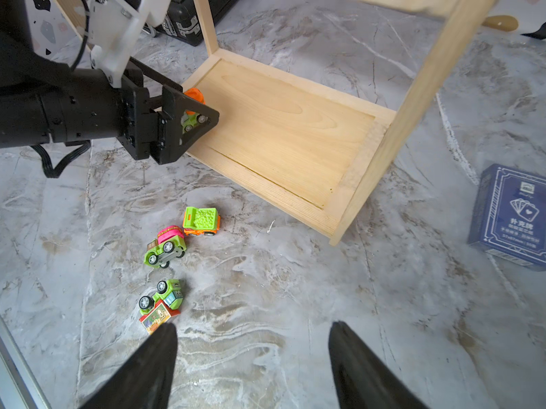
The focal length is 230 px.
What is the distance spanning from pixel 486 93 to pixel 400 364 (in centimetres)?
33.0

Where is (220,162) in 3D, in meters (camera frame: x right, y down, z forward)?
(-0.066, -0.049, 0.277)

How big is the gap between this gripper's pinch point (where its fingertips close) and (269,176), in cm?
18.8

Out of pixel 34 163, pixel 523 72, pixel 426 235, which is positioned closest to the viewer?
pixel 426 235

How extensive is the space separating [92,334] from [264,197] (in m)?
0.264

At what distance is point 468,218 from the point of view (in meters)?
0.272

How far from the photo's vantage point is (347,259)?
10.55 inches

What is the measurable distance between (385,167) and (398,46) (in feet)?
1.046

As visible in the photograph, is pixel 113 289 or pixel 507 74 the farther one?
pixel 507 74

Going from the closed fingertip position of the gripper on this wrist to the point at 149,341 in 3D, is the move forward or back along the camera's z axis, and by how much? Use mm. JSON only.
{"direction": "back", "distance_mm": 18}

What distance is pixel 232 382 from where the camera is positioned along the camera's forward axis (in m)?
0.237

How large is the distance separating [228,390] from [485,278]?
282 millimetres

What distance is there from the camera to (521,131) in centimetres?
30.0

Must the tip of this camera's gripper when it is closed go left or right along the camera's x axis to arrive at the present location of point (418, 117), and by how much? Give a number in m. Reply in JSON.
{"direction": "right", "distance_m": 0.078}

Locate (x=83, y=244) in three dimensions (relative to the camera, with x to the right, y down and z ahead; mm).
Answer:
(-273, 53, 306)

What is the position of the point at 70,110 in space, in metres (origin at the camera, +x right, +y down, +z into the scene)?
(-0.161, -0.069, 0.167)

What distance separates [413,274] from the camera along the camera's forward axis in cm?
25.7

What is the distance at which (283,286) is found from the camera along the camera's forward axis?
0.868 feet

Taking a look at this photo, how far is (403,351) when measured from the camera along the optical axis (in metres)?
0.236

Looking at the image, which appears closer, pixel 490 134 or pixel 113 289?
pixel 113 289

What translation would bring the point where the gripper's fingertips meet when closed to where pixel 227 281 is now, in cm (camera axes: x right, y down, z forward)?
(-4.8, 3.6, 17.6)

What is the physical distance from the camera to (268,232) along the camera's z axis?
28.7 centimetres

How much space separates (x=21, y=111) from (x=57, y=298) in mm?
251

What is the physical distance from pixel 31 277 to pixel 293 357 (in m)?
0.371

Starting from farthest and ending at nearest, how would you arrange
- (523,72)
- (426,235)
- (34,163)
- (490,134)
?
(34,163), (523,72), (490,134), (426,235)

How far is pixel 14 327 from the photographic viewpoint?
10.87 inches

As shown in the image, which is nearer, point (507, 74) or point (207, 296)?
point (207, 296)
